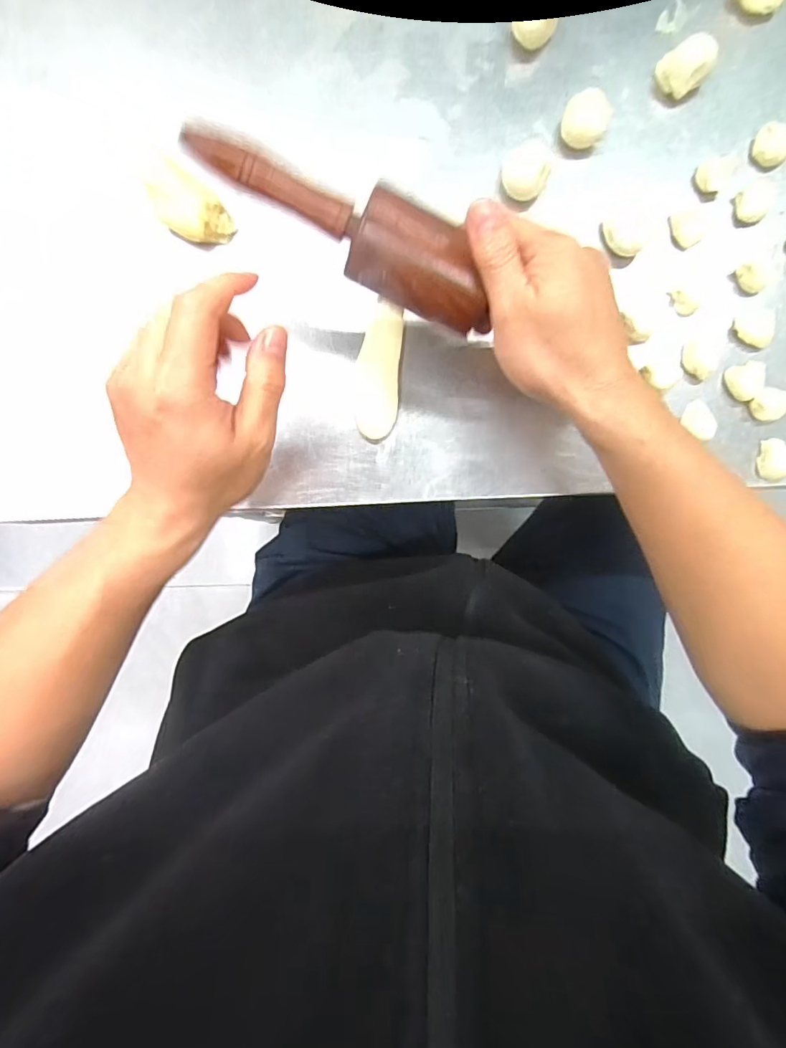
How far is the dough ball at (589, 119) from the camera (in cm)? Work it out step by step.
Edges: (587, 88), (587, 151)
Actual size ≈ 5.0 cm
Size in the image = 151 − 88 = 63 px
Focal length ≈ 510 px
Depth = focal length × actual size / size in the image = 510 × 5.0 / 63 = 40.5 cm
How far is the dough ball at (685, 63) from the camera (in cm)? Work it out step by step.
Edges: (714, 37), (658, 94)
Actual size ≈ 6.2 cm
Size in the image = √((714 − 658)² + (94 − 37)²) = 80 px
Depth = focal length × actual size / size in the image = 510 × 6.2 / 80 = 39.5 cm
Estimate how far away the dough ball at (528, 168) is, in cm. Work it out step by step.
Edges: (526, 141), (526, 204)
Actual size ≈ 5.0 cm
Size in the image = 204 − 141 = 63 px
Depth = focal length × actual size / size in the image = 510 × 5.0 / 63 = 40.5 cm
